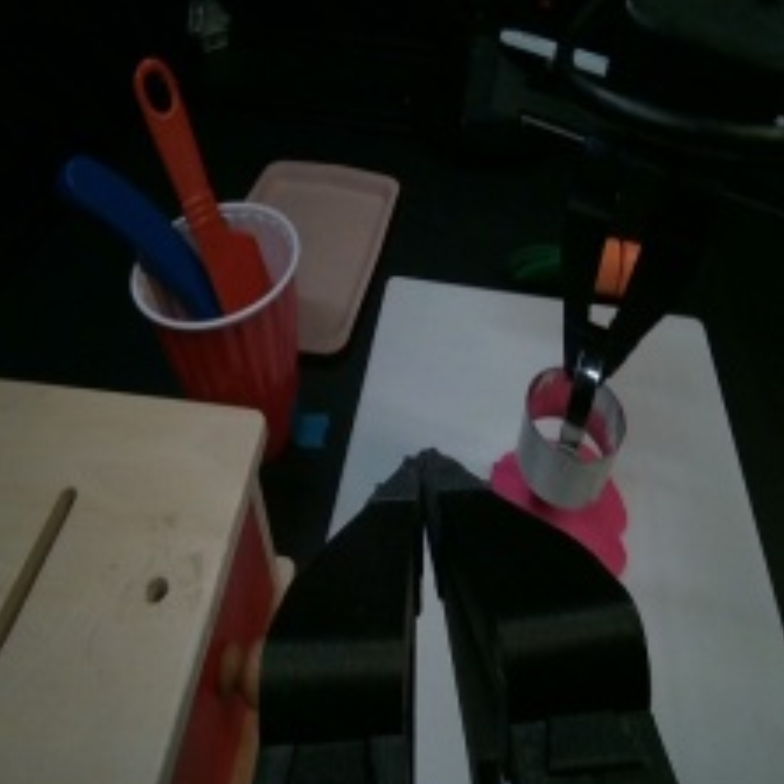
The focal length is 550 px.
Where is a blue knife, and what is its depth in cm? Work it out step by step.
Pixel: (85, 180)
Opposite edges: (133, 249), (162, 219)
Apparent size = √((162 - 133)² + (249 - 219)²) = 42 px
Physical size ≈ 2.3 cm
Depth = focal length · physical size / apparent size = 550 · 2.3 / 42 = 30.1 cm
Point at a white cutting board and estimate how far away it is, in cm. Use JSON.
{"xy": [453, 369], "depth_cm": 42.0}
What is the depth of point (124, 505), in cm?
22.4
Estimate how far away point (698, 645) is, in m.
0.303
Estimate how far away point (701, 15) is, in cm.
16.8
